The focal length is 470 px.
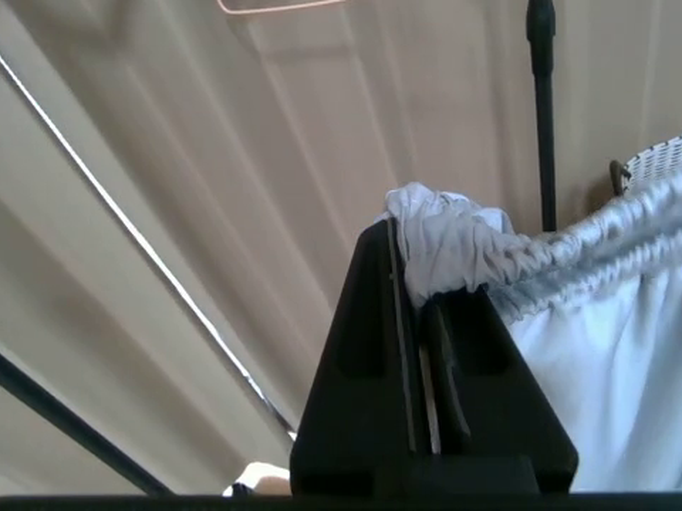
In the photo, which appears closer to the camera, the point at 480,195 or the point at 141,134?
the point at 141,134

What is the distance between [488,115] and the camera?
0.831m

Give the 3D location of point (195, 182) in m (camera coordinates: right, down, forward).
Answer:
(-0.220, -0.112, 0.721)

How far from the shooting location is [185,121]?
25.85 inches

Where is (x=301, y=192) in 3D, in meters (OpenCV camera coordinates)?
(-0.064, -0.104, 0.769)

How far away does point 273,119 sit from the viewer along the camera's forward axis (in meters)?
0.688

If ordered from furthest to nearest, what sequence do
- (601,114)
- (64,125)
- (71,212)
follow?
(601,114) > (71,212) > (64,125)

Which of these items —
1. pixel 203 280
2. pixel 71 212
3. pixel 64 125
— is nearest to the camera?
pixel 64 125

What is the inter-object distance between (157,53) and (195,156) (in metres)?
0.149

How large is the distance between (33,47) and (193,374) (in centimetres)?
58.6

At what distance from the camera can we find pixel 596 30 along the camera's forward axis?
796 millimetres

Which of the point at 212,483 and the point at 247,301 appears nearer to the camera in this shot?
the point at 247,301

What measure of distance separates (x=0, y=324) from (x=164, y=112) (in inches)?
14.90

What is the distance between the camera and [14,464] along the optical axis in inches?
32.77

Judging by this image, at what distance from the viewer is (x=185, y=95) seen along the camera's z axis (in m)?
0.627

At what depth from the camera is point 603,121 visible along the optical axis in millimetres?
915

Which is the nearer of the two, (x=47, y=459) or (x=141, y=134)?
(x=141, y=134)

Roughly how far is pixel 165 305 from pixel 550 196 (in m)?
0.641

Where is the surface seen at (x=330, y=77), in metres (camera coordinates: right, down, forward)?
(-0.015, -0.257, 0.673)

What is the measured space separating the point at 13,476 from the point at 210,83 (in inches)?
30.13

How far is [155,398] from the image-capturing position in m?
0.902

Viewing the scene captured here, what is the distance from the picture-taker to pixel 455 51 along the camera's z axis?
2.453 feet

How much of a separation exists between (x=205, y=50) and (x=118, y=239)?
28.9 centimetres
